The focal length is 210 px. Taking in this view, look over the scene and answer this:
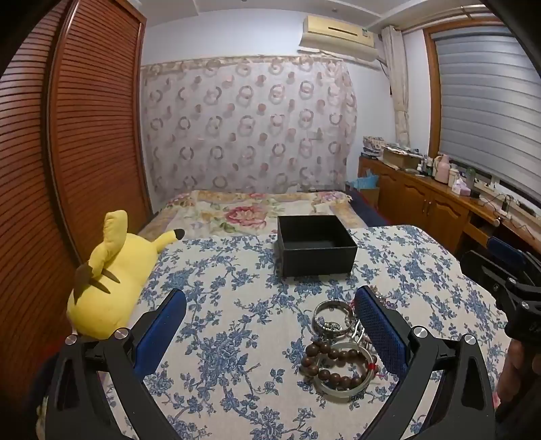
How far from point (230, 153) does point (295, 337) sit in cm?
206.4

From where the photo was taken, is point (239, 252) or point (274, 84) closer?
point (239, 252)

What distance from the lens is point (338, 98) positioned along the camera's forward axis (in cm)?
183.9

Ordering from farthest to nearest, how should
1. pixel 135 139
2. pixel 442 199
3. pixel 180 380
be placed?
pixel 442 199
pixel 135 139
pixel 180 380

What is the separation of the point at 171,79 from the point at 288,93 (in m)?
1.248

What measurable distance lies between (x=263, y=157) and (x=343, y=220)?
1.264m

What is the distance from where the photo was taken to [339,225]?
411 mm

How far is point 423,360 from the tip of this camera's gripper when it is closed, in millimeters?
100

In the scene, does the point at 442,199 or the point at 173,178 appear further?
the point at 173,178

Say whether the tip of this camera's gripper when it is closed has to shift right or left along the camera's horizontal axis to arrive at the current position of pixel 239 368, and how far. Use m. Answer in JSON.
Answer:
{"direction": "left", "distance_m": 0.037}

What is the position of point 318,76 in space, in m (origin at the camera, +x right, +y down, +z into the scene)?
(0.508, -1.628, 1.725)

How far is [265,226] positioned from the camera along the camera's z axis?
1118mm

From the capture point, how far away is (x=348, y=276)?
34.9cm

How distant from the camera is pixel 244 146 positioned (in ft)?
6.614

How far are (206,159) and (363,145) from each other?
179.4cm

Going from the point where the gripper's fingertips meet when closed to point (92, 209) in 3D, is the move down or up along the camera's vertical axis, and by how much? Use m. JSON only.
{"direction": "up", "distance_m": 0.124}

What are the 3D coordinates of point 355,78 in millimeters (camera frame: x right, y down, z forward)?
(969, -1725, 1745)

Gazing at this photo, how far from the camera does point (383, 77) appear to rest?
5.685ft

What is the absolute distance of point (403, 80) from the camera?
1.439m

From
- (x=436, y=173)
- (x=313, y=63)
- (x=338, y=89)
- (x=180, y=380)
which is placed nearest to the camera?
(x=180, y=380)

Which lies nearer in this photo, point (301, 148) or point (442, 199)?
point (442, 199)

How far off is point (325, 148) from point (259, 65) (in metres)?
1.151

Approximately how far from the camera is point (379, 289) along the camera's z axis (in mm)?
313

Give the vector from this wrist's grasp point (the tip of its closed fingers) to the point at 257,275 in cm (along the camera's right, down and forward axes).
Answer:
(-2.2, 4.3, 22.8)

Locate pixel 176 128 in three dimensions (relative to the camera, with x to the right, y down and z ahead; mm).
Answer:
(-975, -1051, 1816)

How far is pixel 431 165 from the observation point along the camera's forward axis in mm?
1440

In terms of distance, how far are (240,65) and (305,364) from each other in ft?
7.634
